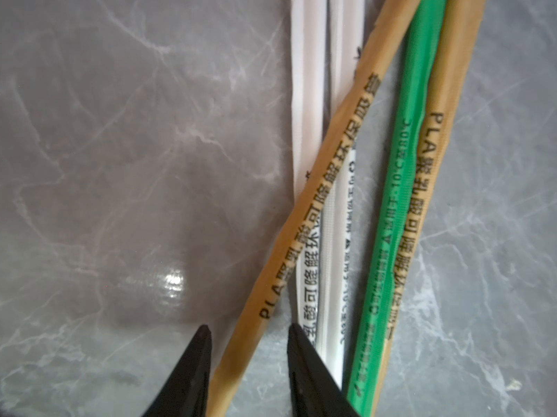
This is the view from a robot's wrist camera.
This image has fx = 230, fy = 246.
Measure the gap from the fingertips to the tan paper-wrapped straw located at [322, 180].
about 0.065 m
